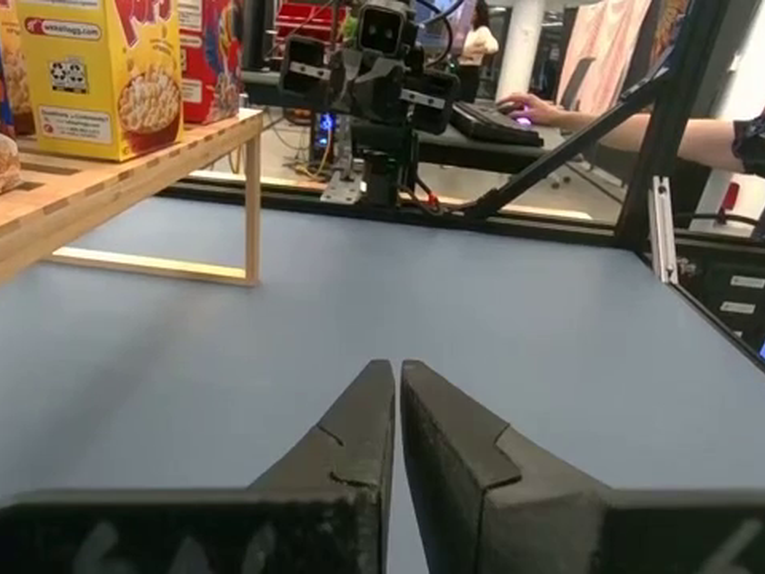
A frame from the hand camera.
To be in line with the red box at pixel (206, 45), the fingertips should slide 4 inches left.
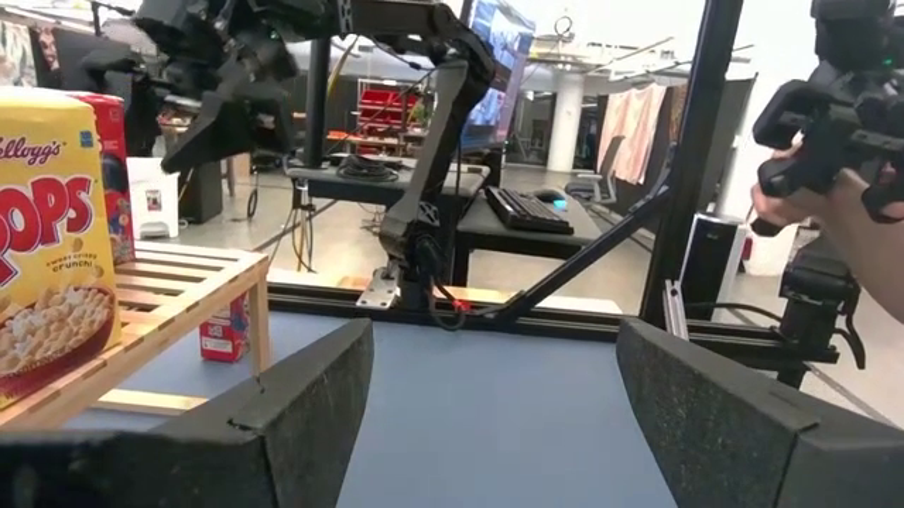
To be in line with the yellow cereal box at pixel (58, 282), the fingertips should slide 7 inches left.
